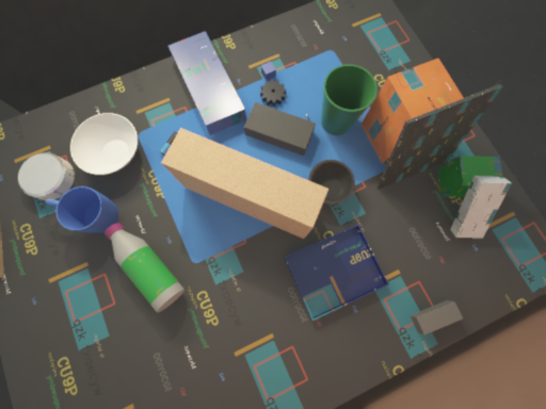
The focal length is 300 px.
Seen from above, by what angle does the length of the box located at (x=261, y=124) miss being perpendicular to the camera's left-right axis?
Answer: about 69 deg
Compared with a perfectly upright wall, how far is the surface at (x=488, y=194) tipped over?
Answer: about 43 deg
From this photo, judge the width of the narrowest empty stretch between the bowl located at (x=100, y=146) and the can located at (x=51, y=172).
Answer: about 28mm
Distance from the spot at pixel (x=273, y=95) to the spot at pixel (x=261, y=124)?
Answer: about 80mm
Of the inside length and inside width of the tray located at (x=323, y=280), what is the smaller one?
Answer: about 111mm
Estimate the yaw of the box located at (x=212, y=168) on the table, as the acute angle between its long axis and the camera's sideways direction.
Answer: about 24 deg
